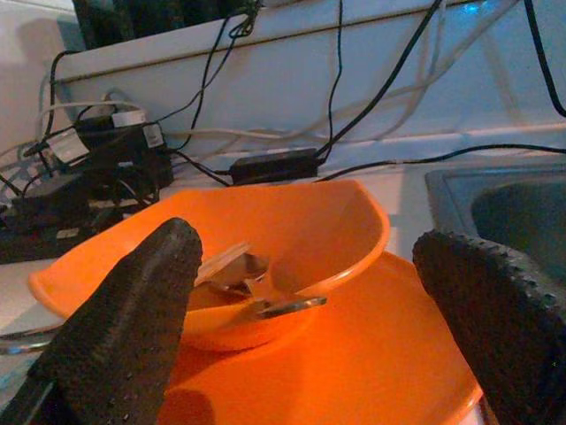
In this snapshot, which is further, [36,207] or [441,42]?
[441,42]

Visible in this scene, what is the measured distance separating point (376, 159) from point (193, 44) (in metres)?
0.321

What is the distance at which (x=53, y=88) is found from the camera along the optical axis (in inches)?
23.41

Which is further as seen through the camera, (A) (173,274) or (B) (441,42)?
(B) (441,42)

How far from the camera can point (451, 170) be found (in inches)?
17.35

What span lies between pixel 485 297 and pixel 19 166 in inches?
27.58

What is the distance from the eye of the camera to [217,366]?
0.608 ft

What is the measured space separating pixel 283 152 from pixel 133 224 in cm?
31.4

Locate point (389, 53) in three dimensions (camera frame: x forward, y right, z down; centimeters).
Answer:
(45.4, 13.6, -20.6)

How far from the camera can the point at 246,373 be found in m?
0.179

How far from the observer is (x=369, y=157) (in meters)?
0.517

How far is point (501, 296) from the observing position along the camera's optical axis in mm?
67

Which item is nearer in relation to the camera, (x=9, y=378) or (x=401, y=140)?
(x=9, y=378)

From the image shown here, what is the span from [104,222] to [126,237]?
164 mm

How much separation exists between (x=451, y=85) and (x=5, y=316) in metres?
0.534

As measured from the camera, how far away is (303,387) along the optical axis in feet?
0.546

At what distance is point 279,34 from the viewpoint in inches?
19.17

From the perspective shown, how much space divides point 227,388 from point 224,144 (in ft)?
1.529

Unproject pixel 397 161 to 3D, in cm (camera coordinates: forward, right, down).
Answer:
(49.9, 16.0, -7.3)

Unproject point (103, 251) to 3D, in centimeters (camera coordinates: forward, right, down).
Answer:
(23.3, -11.9, 2.5)

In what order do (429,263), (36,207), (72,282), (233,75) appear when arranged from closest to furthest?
(429,263) < (72,282) < (36,207) < (233,75)

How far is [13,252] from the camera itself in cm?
37.7

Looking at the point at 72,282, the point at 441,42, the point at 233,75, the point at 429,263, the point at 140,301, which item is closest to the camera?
the point at 140,301
